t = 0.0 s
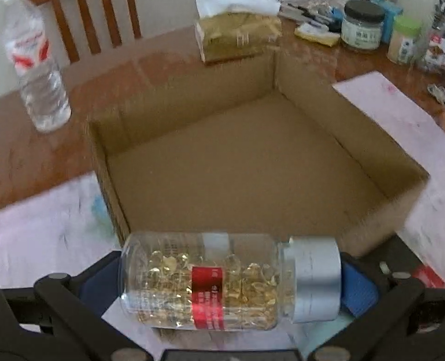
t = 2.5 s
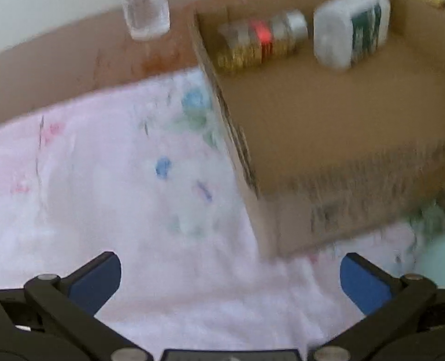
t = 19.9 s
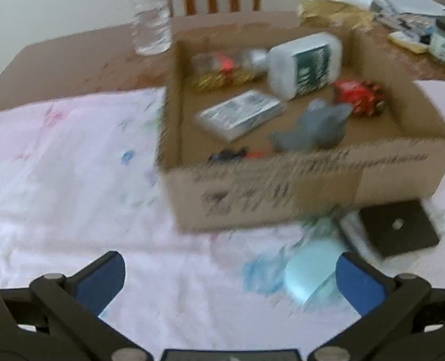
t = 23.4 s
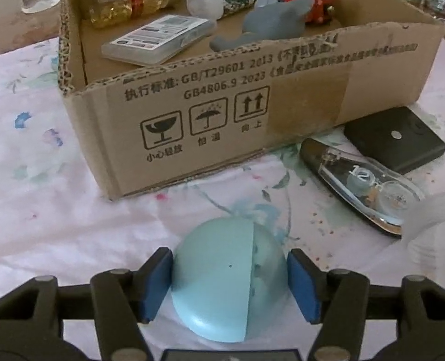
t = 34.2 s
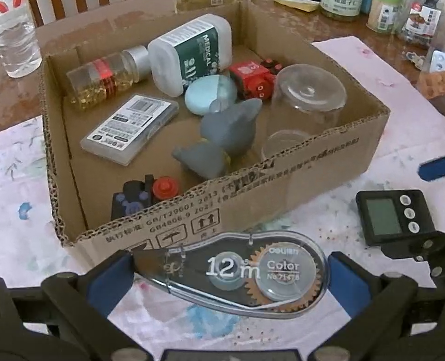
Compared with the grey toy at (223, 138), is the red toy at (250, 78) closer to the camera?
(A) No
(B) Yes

A

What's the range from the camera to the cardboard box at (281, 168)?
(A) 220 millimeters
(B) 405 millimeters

A

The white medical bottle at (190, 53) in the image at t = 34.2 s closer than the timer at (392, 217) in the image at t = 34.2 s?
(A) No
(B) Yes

A

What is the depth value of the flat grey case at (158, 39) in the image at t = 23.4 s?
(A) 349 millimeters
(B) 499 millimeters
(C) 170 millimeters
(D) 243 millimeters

D

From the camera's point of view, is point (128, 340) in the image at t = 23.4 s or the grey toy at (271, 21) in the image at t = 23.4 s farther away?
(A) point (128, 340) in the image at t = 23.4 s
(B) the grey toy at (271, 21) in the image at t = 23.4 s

B

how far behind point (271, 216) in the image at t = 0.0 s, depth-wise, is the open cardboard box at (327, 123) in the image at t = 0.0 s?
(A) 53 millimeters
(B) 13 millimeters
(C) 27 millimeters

A

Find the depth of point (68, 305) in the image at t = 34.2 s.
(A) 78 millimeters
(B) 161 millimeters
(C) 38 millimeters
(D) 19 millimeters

A

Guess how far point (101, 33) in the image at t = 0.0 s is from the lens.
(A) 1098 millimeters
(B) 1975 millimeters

A

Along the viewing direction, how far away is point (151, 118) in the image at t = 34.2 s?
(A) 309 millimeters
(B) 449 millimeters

A

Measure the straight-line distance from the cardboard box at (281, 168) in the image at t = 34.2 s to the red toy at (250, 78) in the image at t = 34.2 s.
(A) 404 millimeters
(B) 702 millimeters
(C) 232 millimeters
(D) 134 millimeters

D

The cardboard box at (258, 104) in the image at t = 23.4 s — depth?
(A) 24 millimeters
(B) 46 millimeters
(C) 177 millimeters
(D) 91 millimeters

C

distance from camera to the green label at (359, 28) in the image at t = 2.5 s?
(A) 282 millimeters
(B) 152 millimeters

A

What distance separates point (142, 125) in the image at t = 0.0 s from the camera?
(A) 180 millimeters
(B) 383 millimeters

B

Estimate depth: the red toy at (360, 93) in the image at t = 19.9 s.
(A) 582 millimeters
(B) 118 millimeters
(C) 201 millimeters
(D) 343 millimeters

D

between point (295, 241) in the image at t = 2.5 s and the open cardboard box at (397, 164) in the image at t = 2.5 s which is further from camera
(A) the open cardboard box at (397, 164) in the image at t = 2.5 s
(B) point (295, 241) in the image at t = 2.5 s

B

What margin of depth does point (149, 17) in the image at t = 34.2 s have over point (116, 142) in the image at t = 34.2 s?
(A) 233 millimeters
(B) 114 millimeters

A

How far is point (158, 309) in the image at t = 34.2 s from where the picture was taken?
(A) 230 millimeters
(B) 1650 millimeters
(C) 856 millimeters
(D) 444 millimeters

A

